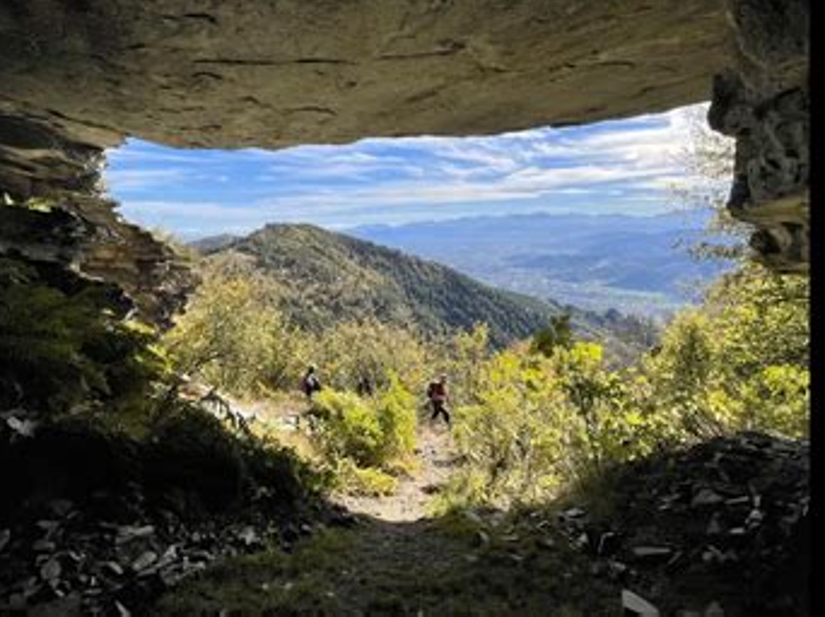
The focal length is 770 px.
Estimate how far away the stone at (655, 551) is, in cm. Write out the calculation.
Edge pixels: (632, 551), (673, 551)
Physical span ≈ 32.4 cm
Span in the image = 673 − 632 = 41 px
Depth = focal length × physical span / span in the image = 770 × 32.4 / 41 = 608.5 cm
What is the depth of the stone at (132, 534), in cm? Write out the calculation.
Edge pixels: (115, 538), (154, 528)
Physical span ≈ 33.0 cm
Span in the image = √((154 − 115)² + (538 − 528)²) = 40 px
Depth = focal length × physical span / span in the image = 770 × 33.0 / 40 = 635.2 cm
